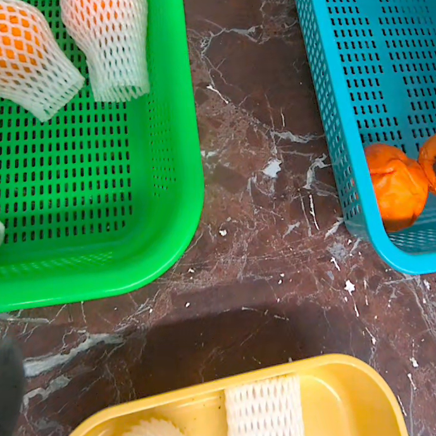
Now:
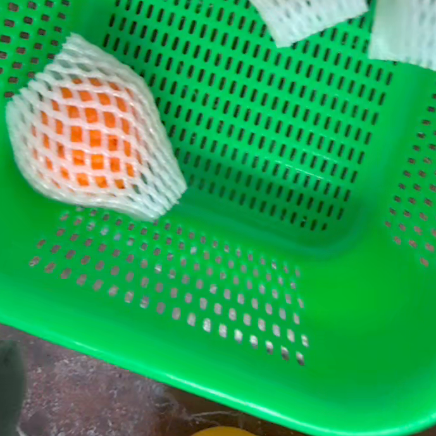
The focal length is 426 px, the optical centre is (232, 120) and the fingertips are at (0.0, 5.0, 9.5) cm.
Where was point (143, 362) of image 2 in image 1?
out of view
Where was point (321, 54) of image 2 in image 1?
[77, 120]
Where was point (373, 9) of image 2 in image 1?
[87, 77]
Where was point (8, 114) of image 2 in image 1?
out of view
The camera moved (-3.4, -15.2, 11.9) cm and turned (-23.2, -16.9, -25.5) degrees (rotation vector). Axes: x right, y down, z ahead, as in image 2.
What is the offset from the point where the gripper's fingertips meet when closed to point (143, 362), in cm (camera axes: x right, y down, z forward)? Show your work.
In image 1: out of view, so can't triangulate
Estimated depth ≈ 16.8 cm
Right of the camera ≈ -3.5 cm
Down from the camera ≈ 8.9 cm
Offset = (right, down, depth) - fingertips = (-3.5, 8.9, 16.8) - (0.0, 5.0, 9.5) = (-3.5, 3.9, 7.3) cm
Between the fingers? no
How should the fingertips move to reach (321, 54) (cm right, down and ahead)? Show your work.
In image 1: (77, 120)
Lens distortion: small
Corrected for the turn = (77, 120) rotated by (23.2, 16.9, 25.5) degrees = (253, -97)
Shift in y = -97 - 54 = -151 px
Pixels from centre = -97 - 120 = -217 px
Depth = (focal length · move down - pixels from centre · move ahead) / shift = (426 · (-15.2) - (-217) · 11.9) / (-151) = (-6475.2 - (-2582.3)) / (-151) = -3892.9 / (-151) = 25.8 cm
Right of the camera ≈ 5.4 cm
Down from the camera ≈ -3.7 cm
Offset = (right, down, depth) - fingertips = (5.4, -3.7, 25.8) - (0.0, 5.0, 9.5) = (5.4, -8.7, 16.3) cm
Between the fingers? no
